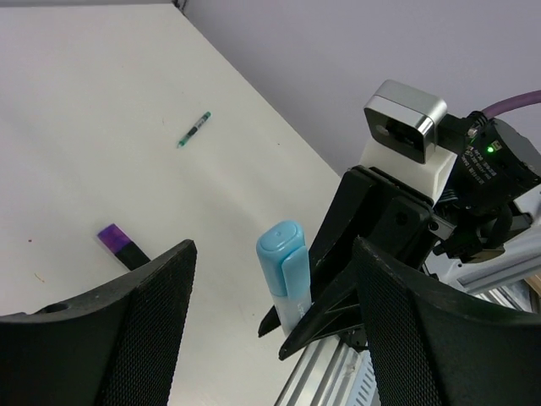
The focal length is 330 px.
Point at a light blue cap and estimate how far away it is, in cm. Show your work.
Pixel: (282, 253)
Opposite edges: (261, 266), (307, 256)
Span in the image = √((307 - 261)² + (266 - 256)²) = 47 px
Actual span ≈ 2.3 cm
Distance = focal length · actual span / span in the image = 330 · 2.3 / 47 = 16.1 cm
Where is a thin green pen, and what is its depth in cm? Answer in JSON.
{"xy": [205, 117], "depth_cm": 62.7}
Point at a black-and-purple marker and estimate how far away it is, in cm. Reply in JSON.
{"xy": [112, 236], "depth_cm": 40.5}
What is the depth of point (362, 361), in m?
0.530
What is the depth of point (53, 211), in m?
0.396
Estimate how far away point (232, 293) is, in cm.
47.0
